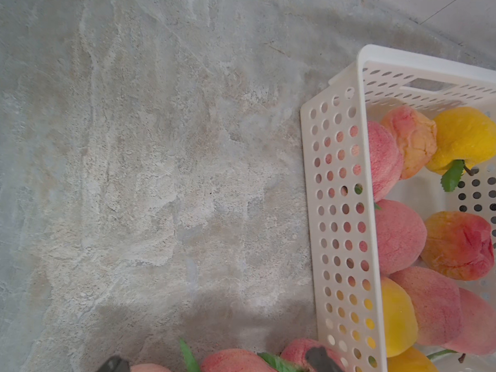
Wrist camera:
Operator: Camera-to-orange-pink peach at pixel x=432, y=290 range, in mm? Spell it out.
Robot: two hundred seventy millimetres
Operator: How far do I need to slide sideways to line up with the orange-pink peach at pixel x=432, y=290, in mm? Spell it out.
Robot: two hundred four millimetres right
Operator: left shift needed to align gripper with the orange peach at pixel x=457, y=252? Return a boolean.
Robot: false
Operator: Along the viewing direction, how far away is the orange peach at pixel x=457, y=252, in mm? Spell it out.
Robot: two hundred ninety-nine millimetres
